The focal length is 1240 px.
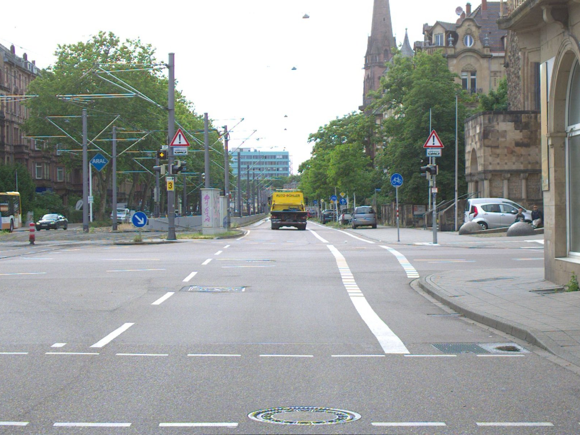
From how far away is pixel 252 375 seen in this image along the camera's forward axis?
10.9 meters

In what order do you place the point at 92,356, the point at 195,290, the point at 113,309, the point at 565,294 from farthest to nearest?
the point at 195,290, the point at 565,294, the point at 113,309, the point at 92,356

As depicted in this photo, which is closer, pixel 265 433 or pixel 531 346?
pixel 265 433

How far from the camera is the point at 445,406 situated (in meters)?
9.09

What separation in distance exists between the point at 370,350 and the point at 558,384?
2932 mm

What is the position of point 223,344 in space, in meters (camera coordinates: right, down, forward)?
(-0.72, 1.36, 13.36)

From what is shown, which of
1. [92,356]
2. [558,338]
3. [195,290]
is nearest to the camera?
[92,356]

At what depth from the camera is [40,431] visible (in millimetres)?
8119

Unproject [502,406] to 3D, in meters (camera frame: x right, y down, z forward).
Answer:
(1.58, 1.39, 9.19)

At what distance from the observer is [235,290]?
22.3 metres

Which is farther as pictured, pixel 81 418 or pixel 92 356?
pixel 92 356

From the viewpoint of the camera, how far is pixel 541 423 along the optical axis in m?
8.42

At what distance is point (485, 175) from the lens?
7706 cm

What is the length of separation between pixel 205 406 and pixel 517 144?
64.5 m

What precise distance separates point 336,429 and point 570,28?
538 inches

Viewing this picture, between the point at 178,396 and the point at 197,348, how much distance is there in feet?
11.2

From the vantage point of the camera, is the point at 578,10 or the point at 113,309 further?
the point at 578,10

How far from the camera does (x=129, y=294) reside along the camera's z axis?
68.9ft

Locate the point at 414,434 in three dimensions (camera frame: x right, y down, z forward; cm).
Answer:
(81, 139, 803)

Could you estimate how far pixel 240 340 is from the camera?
45.1ft

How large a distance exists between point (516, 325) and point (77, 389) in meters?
6.61

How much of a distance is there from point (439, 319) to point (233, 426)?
9.13 m

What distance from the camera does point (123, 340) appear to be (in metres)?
13.7
